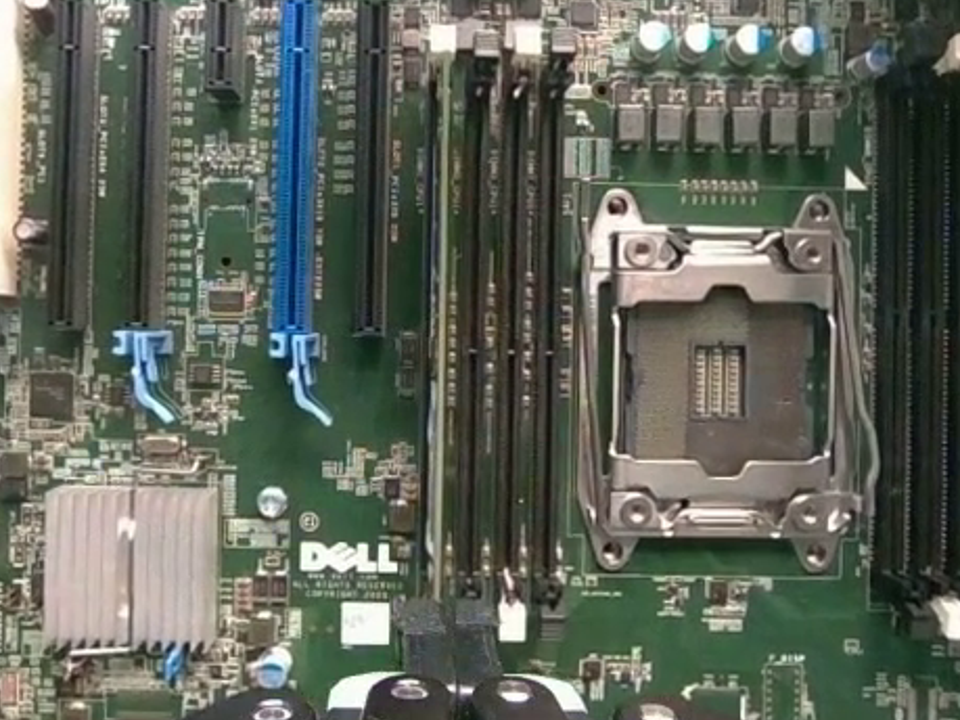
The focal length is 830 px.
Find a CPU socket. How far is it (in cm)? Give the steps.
Pixel: (720, 369)
Edges: (718, 539), (724, 229)
Span in the image = sqrt((724 - 718)^2 + (539 - 229)^2) = 310 px
Actual span ≈ 8.3 cm
Distance from the camera = focal length * actual span / span in the image = 830 * 8.3 / 310 = 22.2 cm
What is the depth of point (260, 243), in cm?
22.7
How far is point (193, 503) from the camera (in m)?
0.216
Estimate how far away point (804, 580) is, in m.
0.225
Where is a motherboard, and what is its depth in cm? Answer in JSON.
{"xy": [496, 225], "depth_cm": 22.5}
